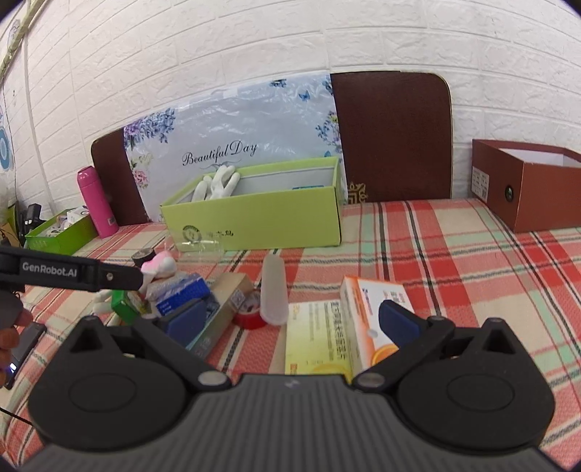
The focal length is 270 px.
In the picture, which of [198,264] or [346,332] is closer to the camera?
[346,332]

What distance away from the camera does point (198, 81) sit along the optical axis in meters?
0.468

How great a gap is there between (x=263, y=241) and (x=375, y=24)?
1.425 ft

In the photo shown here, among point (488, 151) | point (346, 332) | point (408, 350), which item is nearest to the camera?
point (408, 350)

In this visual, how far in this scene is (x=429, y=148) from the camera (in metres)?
0.427

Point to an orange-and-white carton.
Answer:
(374, 312)

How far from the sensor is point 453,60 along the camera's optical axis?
0.355 metres

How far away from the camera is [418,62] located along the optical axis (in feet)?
1.235

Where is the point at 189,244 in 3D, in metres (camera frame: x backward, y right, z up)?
(-0.427, -0.169, -0.016)

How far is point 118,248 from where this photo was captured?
0.509 meters

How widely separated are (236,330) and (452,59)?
56.4cm

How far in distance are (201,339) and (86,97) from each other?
2.436ft

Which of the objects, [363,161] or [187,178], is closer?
[363,161]

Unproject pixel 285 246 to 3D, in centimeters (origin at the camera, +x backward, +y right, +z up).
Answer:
(-39.4, -0.8, -1.7)

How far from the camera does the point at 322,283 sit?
31.8 cm

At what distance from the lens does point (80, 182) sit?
532 mm

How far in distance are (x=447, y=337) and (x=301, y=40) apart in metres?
0.510

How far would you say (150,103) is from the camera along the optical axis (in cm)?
50.5
